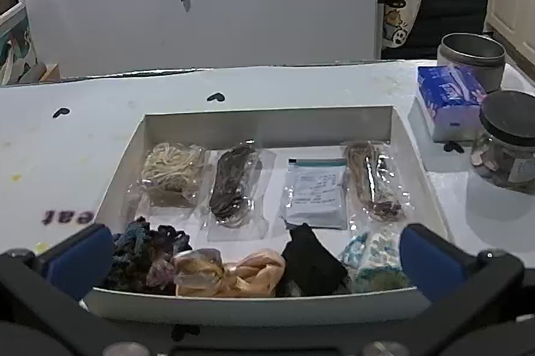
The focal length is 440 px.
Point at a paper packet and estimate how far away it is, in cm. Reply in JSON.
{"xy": [313, 190], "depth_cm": 49.2}
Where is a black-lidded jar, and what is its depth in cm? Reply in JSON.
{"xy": [516, 139], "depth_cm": 43.1}
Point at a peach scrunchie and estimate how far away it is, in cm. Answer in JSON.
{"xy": [232, 272], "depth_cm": 36.7}
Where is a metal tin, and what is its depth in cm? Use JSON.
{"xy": [470, 56], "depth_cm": 61.4}
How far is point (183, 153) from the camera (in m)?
0.52
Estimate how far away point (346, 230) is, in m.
0.44
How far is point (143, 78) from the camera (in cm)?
76.4
